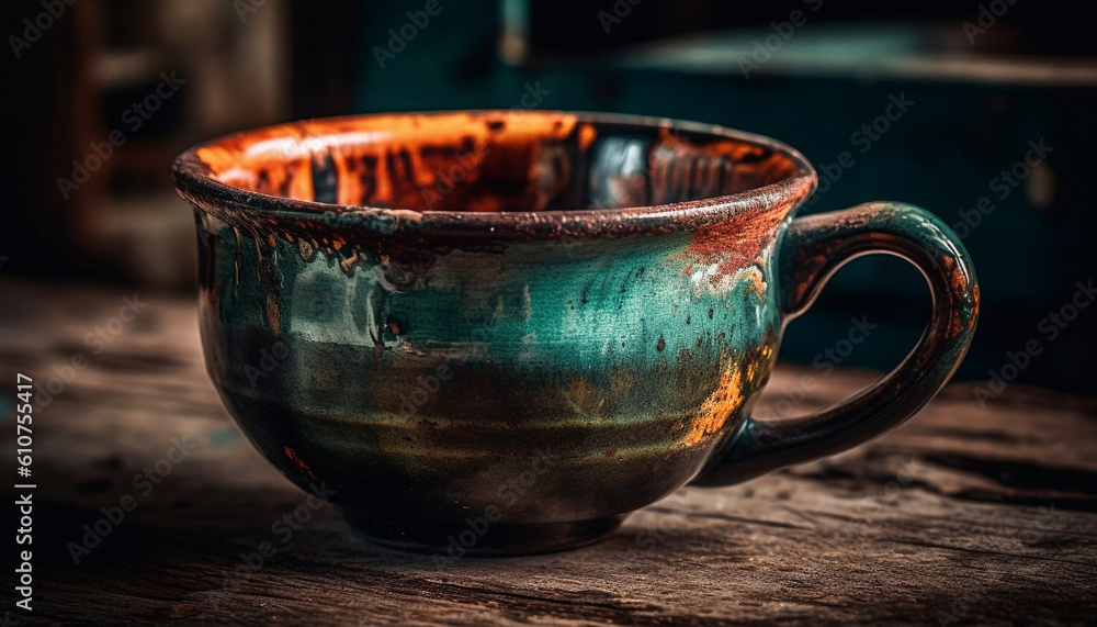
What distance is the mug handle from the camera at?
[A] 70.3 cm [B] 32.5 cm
B
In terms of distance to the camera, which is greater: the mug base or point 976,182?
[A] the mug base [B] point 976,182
B
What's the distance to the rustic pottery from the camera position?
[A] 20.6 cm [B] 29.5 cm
B
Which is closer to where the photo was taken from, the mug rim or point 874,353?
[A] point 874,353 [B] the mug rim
B
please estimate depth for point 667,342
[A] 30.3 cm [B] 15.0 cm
A
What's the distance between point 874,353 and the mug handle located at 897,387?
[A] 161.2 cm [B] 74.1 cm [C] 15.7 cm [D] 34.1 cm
C
